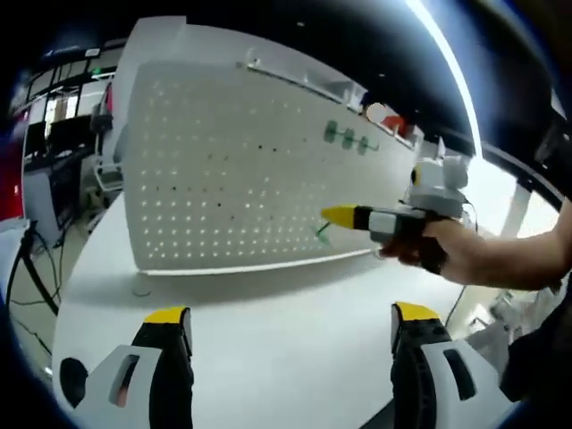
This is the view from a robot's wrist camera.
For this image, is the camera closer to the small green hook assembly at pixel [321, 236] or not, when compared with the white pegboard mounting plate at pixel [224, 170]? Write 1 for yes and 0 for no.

0

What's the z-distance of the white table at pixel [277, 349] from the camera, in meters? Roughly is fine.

0.25 meters

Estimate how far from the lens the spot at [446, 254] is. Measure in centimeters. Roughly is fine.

17 centimeters

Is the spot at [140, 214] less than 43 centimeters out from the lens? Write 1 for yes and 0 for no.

1

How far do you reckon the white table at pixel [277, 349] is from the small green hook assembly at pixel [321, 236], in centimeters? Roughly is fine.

28 centimeters

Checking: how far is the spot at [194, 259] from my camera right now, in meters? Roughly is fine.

0.33 meters

